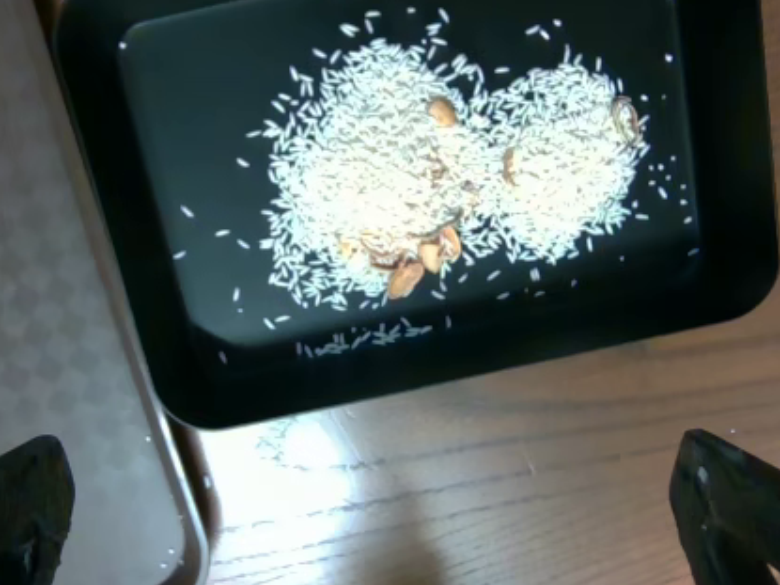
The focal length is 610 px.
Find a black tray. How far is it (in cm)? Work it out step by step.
Pixel: (187, 32)
Opposite edges: (104, 213), (764, 72)
Span in the image = √((764 - 104)² + (213 - 72)²) = 675 px
Actual span ≈ 27.9 cm
Distance from the camera = focal length × actual span / span in the image = 610 × 27.9 / 675 = 25.2 cm
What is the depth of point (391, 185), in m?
0.274
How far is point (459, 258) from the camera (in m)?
0.291
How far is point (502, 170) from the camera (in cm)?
28.2
